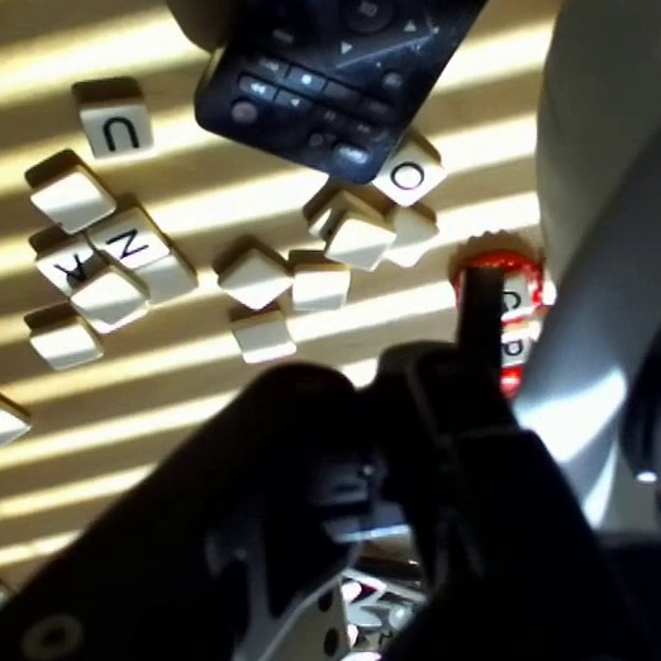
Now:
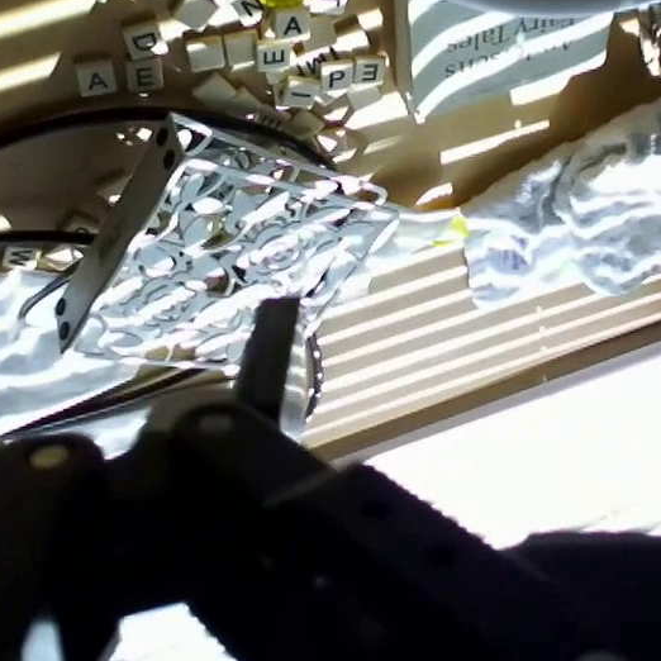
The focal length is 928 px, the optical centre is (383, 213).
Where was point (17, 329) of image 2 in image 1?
out of view
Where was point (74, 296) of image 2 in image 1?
out of view
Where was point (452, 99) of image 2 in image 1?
out of view
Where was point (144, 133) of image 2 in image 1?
hidden
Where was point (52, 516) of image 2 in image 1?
on the gripper
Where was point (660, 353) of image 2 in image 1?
out of view
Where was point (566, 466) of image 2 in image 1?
out of view
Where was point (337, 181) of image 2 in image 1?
hidden
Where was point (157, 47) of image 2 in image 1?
hidden
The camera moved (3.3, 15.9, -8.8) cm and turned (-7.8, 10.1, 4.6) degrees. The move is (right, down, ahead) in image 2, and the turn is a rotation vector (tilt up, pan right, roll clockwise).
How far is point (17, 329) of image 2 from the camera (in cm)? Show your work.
In image 1: out of view, so can't triangulate
Depth by eye ≈ 59.9 cm
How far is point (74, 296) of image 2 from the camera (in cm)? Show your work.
In image 1: out of view, so can't triangulate
Depth by eye ≈ 54.7 cm
